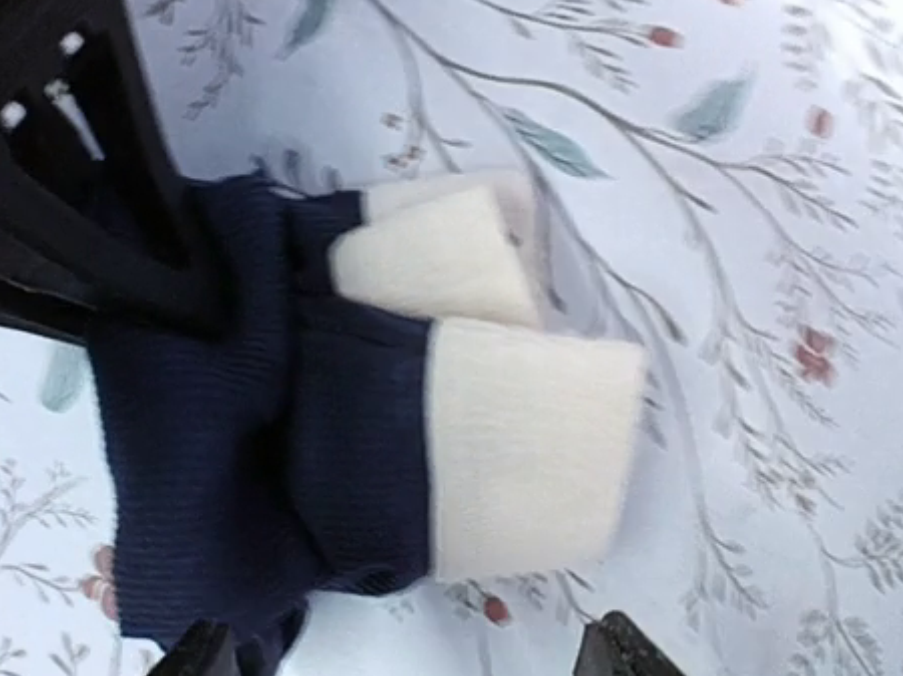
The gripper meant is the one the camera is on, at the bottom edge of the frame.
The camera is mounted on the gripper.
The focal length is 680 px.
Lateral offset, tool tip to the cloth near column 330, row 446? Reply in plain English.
Looks like 0.5 in left.
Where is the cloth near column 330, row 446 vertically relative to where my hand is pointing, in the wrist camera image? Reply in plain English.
Offset is 0.4 in up.
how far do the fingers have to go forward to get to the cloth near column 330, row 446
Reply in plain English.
Around 1.5 in to go.
